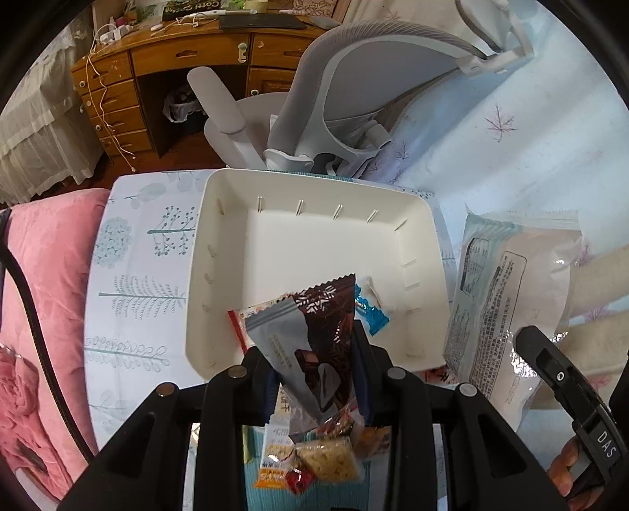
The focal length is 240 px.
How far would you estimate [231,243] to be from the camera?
12.83 inches

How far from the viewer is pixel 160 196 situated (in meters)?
0.32

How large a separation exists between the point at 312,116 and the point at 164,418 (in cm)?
42.3

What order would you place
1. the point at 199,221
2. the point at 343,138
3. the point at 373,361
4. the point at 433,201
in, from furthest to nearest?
1. the point at 343,138
2. the point at 433,201
3. the point at 199,221
4. the point at 373,361

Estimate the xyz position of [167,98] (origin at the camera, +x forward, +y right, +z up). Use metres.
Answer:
(0.874, -0.773, 0.890)

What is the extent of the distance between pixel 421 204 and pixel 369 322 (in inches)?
7.51

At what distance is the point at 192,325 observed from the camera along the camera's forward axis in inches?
8.55

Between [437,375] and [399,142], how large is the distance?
61.4cm

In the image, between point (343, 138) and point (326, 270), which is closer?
point (326, 270)

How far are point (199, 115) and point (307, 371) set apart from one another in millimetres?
1409

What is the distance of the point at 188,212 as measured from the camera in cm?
32.6

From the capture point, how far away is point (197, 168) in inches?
42.01

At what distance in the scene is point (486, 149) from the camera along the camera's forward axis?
29.3 cm

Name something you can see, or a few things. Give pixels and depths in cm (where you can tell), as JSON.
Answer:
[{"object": "floral sheet", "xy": [531, 130]}, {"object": "blue wrapper", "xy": [372, 313], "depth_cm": 32.2}, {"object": "red-edged packet", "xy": [238, 320], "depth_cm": 28.6}, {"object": "grey office chair", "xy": [354, 98], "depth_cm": 36.9}, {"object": "white plastic bin", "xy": [322, 244], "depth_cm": 35.9}, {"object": "pink cushion", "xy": [43, 315]}]

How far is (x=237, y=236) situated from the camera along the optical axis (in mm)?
331

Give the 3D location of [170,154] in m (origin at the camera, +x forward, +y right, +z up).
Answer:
(1.061, -0.786, 0.618)

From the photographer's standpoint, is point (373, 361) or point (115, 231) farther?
point (115, 231)

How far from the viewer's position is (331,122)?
1.436 ft
